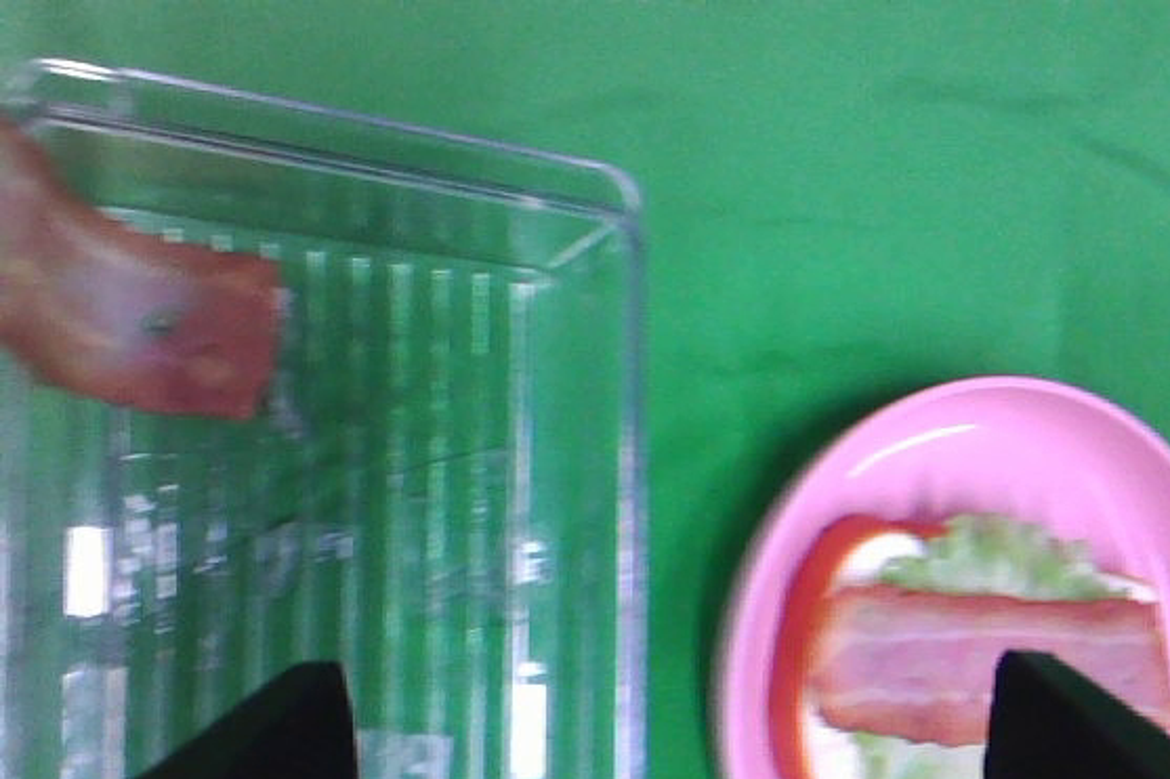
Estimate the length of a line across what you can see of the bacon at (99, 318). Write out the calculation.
Actual size ≈ 4.1 cm
Opposite edges: (63, 387), (144, 235)
Size in the image = √((144 - 63)² + (387 - 235)²) = 172 px
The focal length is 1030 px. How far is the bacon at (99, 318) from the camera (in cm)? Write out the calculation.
Depth = focal length · actual size / size in the image = 1030 · 4.1 / 172 = 24.6 cm
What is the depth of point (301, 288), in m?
0.268
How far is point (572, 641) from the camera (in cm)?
28.9
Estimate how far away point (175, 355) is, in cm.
25.1
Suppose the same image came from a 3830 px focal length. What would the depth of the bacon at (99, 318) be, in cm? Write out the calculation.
Depth = focal length · actual size / size in the image = 3830 · 4.1 / 172 = 91.3 cm
